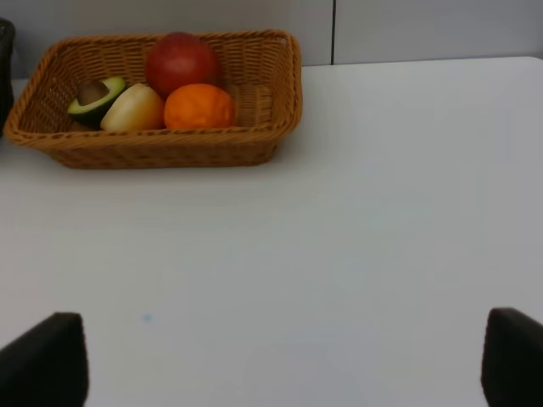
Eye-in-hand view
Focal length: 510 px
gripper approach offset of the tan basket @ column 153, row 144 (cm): 35.8
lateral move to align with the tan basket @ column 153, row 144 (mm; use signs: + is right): -110
